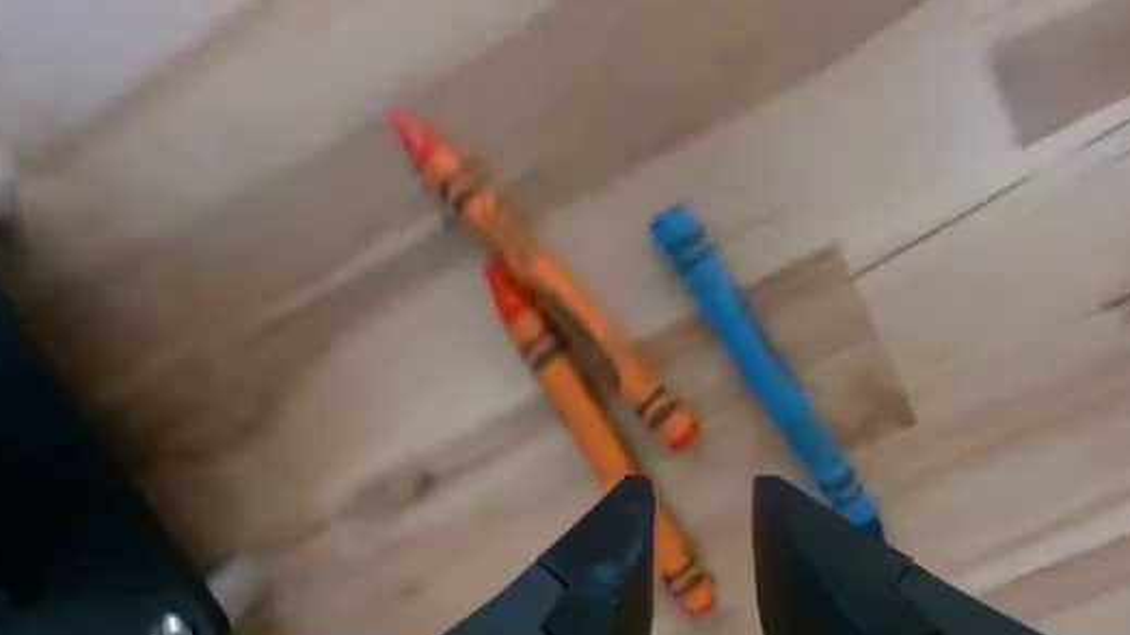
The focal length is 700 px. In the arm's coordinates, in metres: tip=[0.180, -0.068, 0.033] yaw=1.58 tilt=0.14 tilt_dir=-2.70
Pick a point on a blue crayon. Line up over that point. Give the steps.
Blue crayon: pixel (759, 363)
Where the gripper would land: (705, 427)
Error right in the picture ≈ 0.010 m
Error up in the picture ≈ 0.015 m
Picture right, in the arm's axes = (cos(yaw), sin(yaw)) = (cos(1.58), sin(1.58)) = (-0.009, 1.000)
Picture up, in the arm's axes = (-sin(yaw), cos(yaw)) = (-1.000, -0.009)
Move = error right × picture right + error up × picture up = 0.010 × (-0.009, 1.000) + 0.015 × (-1.000, -0.009) = (-0.015, 0.010) m
Target = tip + move = (0.180, -0.068) + (-0.015, 0.010) = (0.165, -0.058) m
Length of the move = √((-0.015)² + 0.010²) = 0.018 m
Already lined up (within 0.02 m)? 0.018 < 0.02, so yes
